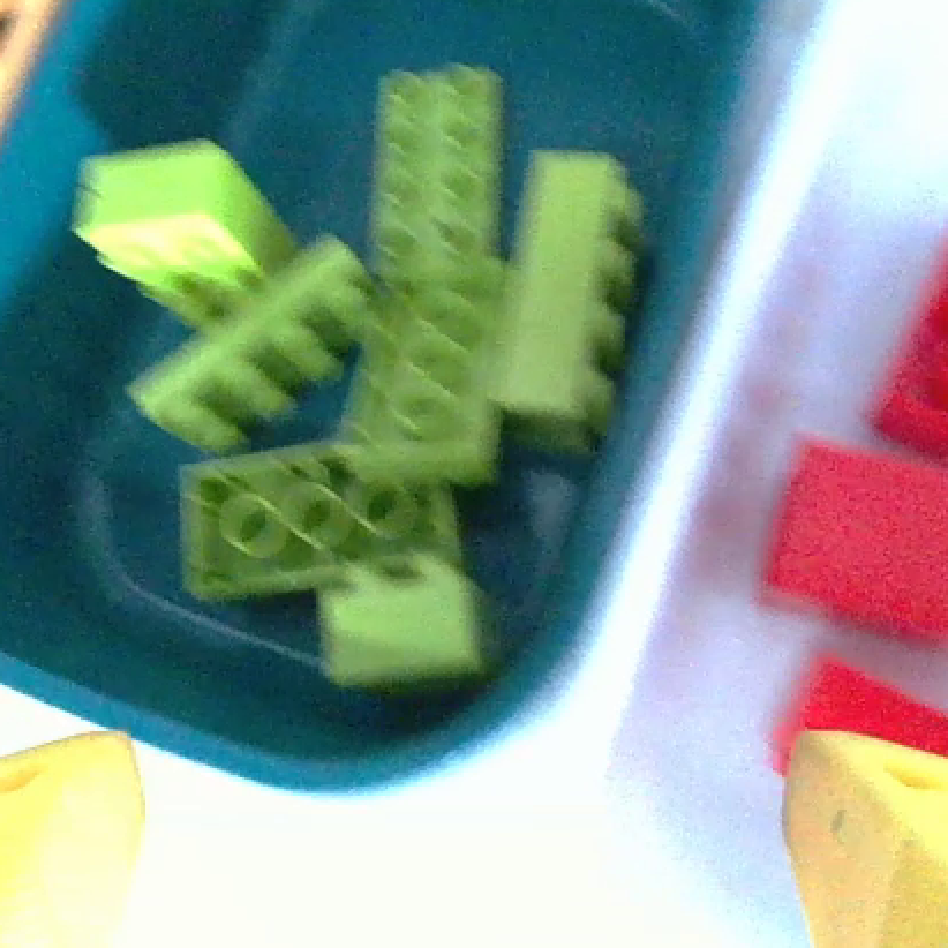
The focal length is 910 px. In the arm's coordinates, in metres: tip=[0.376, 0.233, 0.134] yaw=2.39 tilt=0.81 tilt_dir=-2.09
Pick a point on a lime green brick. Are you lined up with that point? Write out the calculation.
Lime green brick: at (282, 344)
Going straight down, the gripper lands at: (589, 763)
Offset right in the image ≈ -0.066 m
Offset up in the image ≈ 0.098 m
Image right, in the arm's axes = (cos(yaw), sin(yaw)) = (cos(2.39), sin(2.39)) = (-0.731, 0.683)
Image up, in the arm's axes = (-sin(yaw), cos(yaw)) = (-0.683, -0.731)
Move = offset right · image right + offset up · image up = -0.066 · (-0.731, 0.683) + 0.098 · (-0.683, -0.731) = (-0.019, -0.117) m
New position = tip + move = (0.376, 0.233) + (-0.019, -0.117) = (0.357, 0.116) m
Distance to move = √((-0.019)² + (-0.117)²) = 0.119 m
Lined up (within 0.02 m)? 0.119 ≥ 0.02, so no
